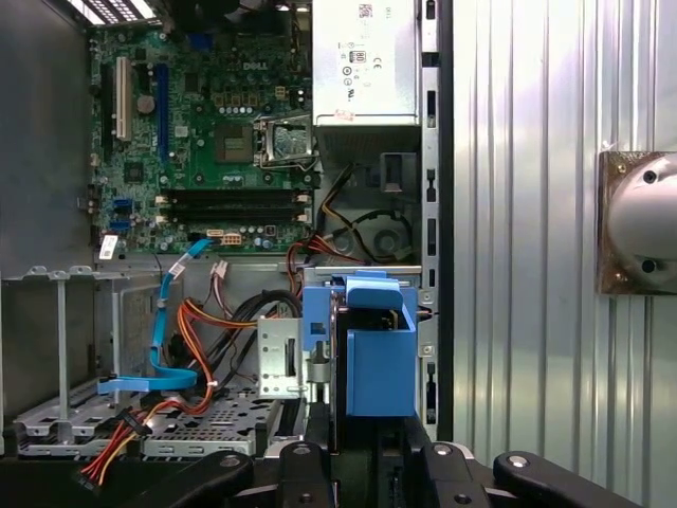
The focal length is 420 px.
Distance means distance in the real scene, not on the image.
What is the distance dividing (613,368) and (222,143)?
1.650 ft

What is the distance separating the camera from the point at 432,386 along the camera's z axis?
0.989ft

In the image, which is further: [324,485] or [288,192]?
[288,192]

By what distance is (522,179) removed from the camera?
0.467 m

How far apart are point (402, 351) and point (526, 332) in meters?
0.406

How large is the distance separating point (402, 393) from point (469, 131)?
414 mm

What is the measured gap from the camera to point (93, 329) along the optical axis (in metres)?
0.464

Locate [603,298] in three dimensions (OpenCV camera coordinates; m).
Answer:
(0.299, 0.044, 0.468)

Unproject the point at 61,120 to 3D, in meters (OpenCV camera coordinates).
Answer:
(-0.274, -0.138, 0.409)

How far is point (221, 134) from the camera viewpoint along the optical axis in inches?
17.59

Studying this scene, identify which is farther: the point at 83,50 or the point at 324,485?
the point at 83,50

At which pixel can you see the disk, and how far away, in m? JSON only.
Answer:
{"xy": [645, 222], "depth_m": 0.414}

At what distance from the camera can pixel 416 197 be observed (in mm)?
310

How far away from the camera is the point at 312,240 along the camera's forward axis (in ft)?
1.356

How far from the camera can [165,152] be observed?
1.457 feet

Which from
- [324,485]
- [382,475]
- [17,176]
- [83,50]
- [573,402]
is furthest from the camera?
[573,402]

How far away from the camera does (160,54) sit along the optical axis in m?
0.448

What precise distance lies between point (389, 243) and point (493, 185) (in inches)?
5.33
